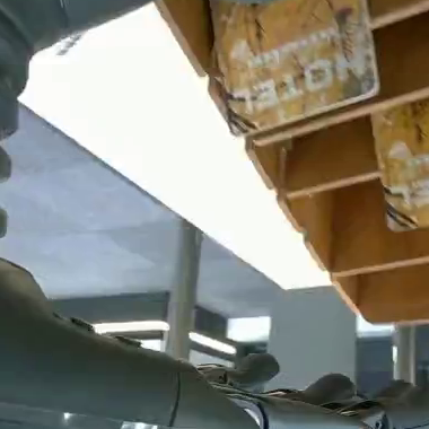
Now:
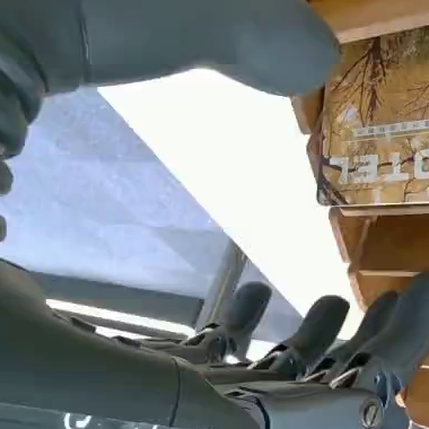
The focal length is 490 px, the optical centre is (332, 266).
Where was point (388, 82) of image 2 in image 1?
[268, 11]
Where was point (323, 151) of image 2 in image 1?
[225, 88]
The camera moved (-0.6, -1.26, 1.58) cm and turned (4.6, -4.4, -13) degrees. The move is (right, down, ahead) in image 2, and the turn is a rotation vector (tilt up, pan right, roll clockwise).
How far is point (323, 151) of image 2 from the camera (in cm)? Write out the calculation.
In image 1: (225, 88)
Lens distortion: small
Without the rotation = (225, 88) rotated by (-4.6, 4.4, 13) degrees = (302, 118)
Shift in y = 118 - 151 = -33 px
Pixels from centre = 118 - 266 = -148 px
Depth = (focal length * move down - pixels from centre * move ahead) / shift = (490 * (-1.26) - (-148) * 1.58) / (-33) = (-617.4 - (-233.84)) / (-33) = -383.56 / (-33) = 11.6 cm
